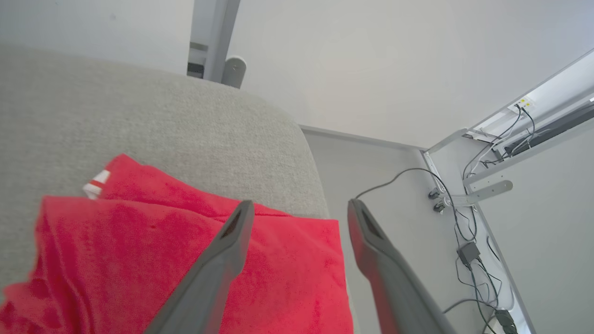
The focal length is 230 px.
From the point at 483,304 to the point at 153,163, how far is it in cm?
138.5

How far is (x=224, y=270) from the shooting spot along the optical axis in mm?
74

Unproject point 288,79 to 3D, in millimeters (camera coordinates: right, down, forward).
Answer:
(-20, -220, 584)

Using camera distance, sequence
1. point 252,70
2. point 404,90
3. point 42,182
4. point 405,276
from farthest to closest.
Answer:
point 404,90, point 252,70, point 42,182, point 405,276

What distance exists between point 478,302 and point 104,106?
1405mm

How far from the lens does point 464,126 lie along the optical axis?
1026 millimetres

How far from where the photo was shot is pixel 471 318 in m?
0.935

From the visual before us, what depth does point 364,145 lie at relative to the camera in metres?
0.978

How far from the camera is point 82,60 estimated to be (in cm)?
23.5

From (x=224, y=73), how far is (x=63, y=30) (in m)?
0.261

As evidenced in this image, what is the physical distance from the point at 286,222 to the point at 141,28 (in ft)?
1.271

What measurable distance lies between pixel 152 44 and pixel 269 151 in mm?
299

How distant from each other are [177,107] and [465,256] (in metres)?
1.279

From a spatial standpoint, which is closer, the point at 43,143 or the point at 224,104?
the point at 43,143

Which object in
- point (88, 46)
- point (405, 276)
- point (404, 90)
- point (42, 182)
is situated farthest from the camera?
point (404, 90)

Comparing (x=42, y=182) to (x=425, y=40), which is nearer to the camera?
(x=42, y=182)

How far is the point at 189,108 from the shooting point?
265 millimetres

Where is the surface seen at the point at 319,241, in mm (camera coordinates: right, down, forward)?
(23, 74, 229)

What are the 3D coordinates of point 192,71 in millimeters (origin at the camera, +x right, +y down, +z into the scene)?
(-205, -189, 454)

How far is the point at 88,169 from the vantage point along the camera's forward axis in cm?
18.3

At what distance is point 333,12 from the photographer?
468 millimetres

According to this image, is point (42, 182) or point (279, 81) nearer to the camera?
point (42, 182)

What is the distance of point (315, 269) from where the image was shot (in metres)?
0.207
